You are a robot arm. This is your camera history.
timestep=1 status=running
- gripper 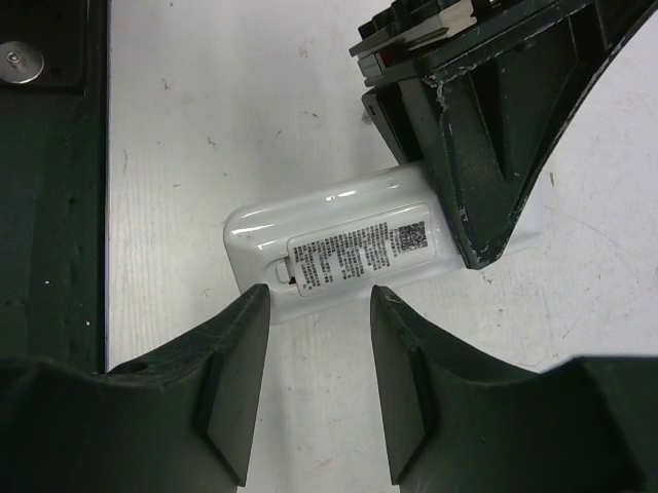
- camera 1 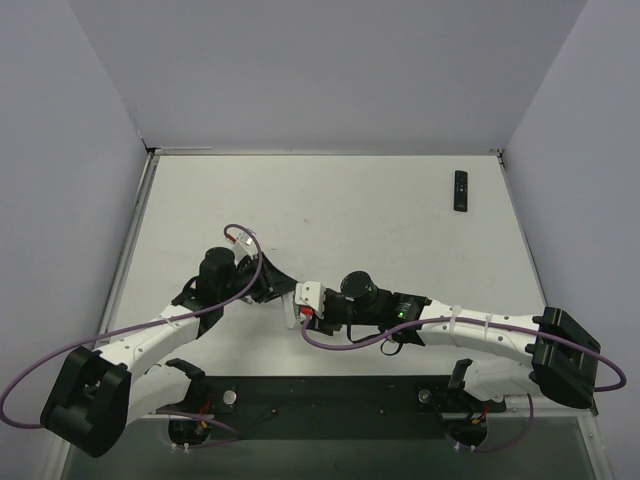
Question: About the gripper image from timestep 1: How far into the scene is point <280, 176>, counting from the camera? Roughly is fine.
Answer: 11 inches

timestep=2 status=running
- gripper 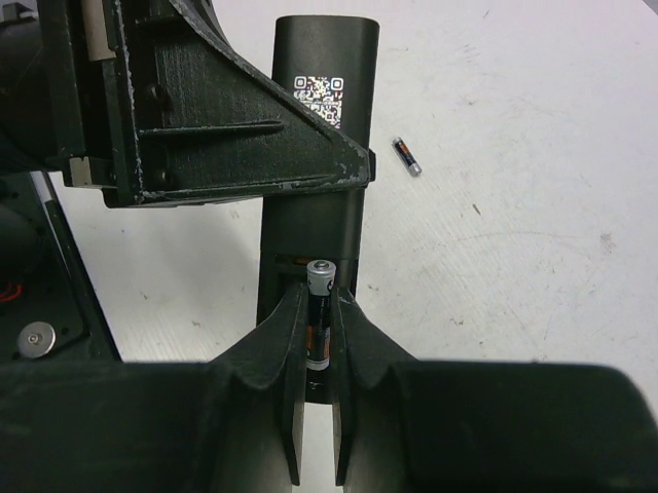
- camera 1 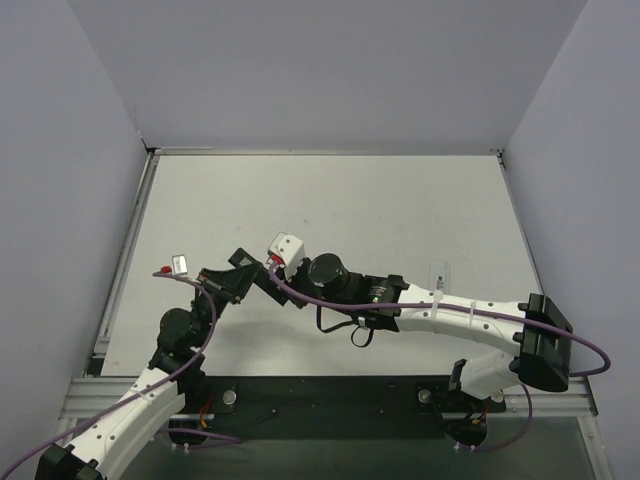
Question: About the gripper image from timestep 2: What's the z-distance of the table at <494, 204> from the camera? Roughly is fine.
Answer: 16 inches

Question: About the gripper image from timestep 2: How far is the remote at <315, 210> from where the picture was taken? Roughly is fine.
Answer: 6 inches

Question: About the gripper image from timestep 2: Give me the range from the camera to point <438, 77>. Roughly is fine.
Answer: 17 inches

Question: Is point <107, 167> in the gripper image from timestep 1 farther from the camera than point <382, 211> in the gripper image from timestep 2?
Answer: no

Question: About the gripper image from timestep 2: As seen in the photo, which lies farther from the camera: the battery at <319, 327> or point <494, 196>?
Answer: point <494, 196>

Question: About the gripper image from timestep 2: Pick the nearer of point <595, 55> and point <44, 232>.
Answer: point <44, 232>

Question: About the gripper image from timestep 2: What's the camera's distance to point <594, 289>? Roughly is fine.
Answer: 15 inches

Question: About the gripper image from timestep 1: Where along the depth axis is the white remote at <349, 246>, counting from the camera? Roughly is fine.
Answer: 6 inches

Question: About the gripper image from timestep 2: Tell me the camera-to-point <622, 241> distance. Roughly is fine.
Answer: 15 inches

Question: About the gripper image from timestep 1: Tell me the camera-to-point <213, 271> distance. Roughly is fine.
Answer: 10 inches

